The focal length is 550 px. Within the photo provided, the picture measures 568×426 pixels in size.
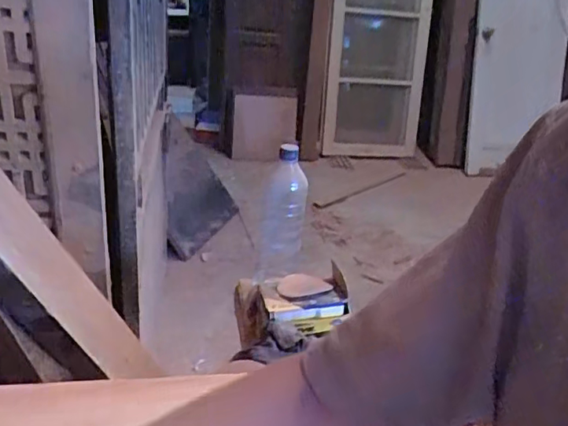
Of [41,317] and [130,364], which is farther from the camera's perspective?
[130,364]

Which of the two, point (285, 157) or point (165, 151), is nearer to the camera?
point (285, 157)

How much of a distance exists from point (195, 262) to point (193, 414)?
2447 mm

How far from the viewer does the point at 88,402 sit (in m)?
0.562

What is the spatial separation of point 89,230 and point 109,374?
0.299 m

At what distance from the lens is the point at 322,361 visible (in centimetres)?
37.7

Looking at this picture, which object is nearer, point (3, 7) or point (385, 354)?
point (385, 354)

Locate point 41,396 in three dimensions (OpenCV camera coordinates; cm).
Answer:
(-25.2, 19.1, 57.3)

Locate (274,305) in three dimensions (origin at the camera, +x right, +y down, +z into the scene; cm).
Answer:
(-1.4, 14.5, 86.6)

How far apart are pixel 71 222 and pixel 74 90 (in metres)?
0.247

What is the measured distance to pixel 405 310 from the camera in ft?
1.156

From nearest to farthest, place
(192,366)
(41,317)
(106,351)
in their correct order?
1. (41,317)
2. (106,351)
3. (192,366)

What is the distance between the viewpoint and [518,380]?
317 millimetres

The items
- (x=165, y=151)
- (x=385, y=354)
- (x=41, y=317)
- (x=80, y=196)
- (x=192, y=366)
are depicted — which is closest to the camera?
(x=385, y=354)

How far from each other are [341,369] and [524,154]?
0.180 meters

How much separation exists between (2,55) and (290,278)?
589mm

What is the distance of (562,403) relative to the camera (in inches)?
11.88

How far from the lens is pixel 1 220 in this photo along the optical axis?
0.784m

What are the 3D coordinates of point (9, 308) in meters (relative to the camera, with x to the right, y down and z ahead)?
(-0.397, 0.139, 0.798)

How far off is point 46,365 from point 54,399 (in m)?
0.306

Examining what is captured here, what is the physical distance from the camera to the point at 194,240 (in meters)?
2.802

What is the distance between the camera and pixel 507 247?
0.302 meters

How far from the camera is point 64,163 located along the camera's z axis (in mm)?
973
